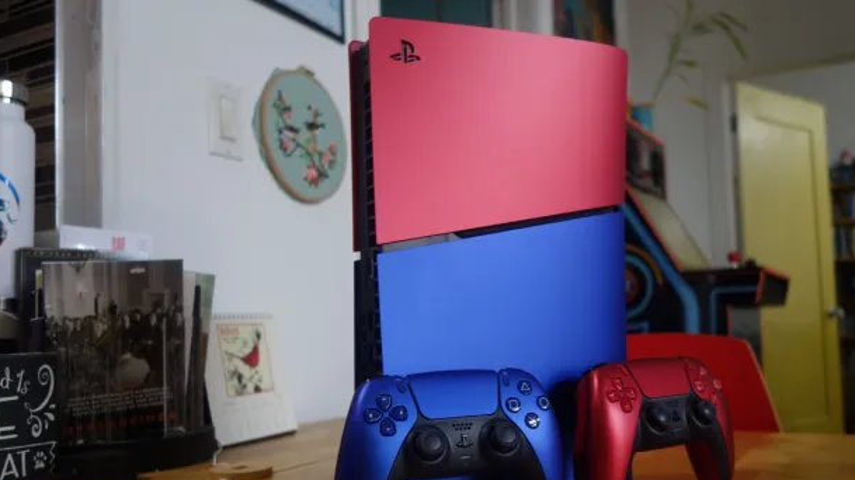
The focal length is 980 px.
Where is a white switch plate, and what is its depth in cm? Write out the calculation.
Position in the image: (225, 121)
Opposite edges: (221, 82), (228, 159)
Size in pixels = √((228 − 221)² + (159 − 82)²) = 77 px
Physical size ≈ 10.6 cm
Depth = focal length × physical size / size in pixels = 980 × 10.6 / 77 = 134.9 cm
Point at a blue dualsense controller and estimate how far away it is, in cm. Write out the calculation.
Position in the image: (445, 445)
Opposite edges: (336, 465), (558, 423)
Size in pixels = √((558 − 336)² + (465 − 423)²) = 226 px
Physical size ≈ 16.1 cm
Depth = focal length × physical size / size in pixels = 980 × 16.1 / 226 = 69.8 cm
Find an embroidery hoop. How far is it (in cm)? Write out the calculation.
Position in the image: (268, 148)
Opposite edges: (278, 69), (309, 202)
Size in pixels = √((309 − 278)² + (202 − 69)²) = 137 px
Physical size ≈ 19.9 cm
Depth = focal length × physical size / size in pixels = 980 × 19.9 / 137 = 142.4 cm
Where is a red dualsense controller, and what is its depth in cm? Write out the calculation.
Position in the image: (649, 425)
Opposite edges: (573, 448), (726, 403)
Size in pixels = √((726 − 573)² + (448 − 403)²) = 159 px
Physical size ≈ 12.4 cm
Depth = focal length × physical size / size in pixels = 980 × 12.4 / 159 = 76.4 cm
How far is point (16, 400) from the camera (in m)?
0.895
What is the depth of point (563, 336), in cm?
80.0
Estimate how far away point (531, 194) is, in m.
0.798
